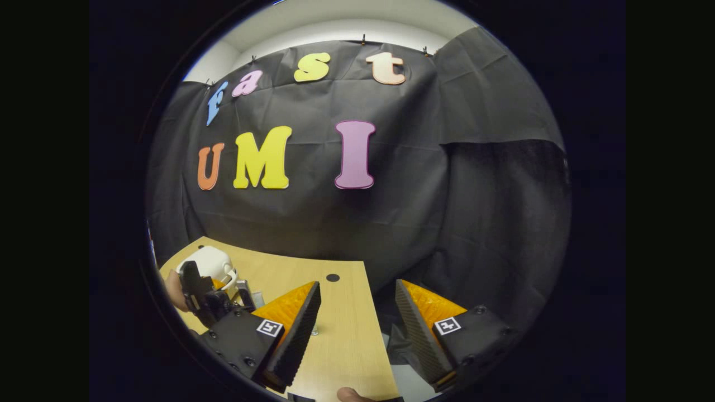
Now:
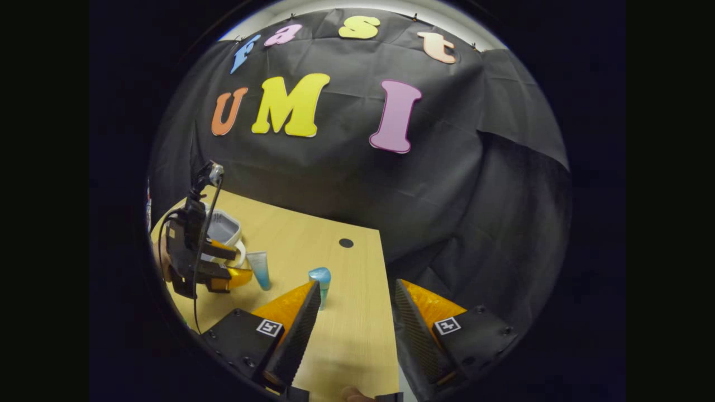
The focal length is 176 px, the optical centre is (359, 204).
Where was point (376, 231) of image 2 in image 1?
[360, 262]
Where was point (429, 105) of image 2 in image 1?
[385, 135]
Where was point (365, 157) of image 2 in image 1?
[335, 198]
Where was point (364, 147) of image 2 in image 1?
[332, 189]
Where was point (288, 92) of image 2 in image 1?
[259, 148]
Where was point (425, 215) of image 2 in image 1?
[404, 240]
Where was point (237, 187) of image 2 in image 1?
[229, 238]
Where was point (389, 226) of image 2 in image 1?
[371, 256]
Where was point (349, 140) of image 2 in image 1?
[317, 186]
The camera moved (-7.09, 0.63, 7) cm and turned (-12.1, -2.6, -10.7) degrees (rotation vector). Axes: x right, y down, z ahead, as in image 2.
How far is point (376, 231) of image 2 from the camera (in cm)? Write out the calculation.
Match in image 1: (360, 262)
Lens distortion: too large to triangulate
Depth by eye ≈ 76.7 cm
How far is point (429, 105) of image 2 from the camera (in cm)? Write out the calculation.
Match in image 1: (385, 135)
Lens distortion: too large to triangulate
Depth by eye ≈ 54.2 cm
